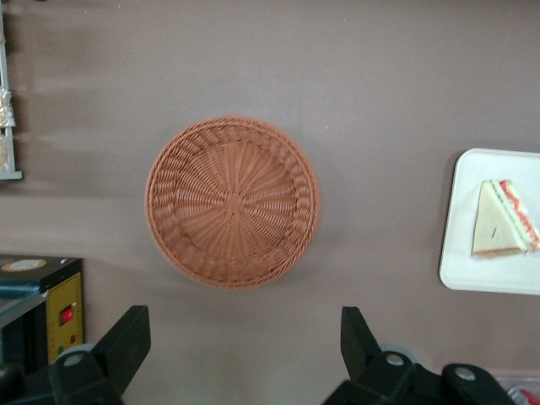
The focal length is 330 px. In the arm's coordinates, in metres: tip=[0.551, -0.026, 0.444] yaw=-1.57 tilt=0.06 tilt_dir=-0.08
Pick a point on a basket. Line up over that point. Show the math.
Basket: pixel (234, 201)
Spot straight below the gripper: (263, 210)
Offset right in the image ≈ -0.052 m
Offset up in the image ≈ 0.018 m
Image right, in the arm's axes = (cos(yaw), sin(yaw)) = (cos(-1.57), sin(-1.57)) = (0.001, -1.000)
Image up, in the arm's axes = (-sin(yaw), cos(yaw)) = (1.000, 0.001)
Move = offset right · image right + offset up · image up = -0.052 · (0.001, -1.000) + 0.018 · (1.000, 0.001) = (0.018, 0.052) m
Goal = tip + move = (0.551, -0.026) + (0.018, 0.052) = (0.569, 0.026) m
Distance to move = √(0.018² + 0.052²) = 0.055 m
Lined up already (within 0.02 m)? 0.055 ≥ 0.02, so no
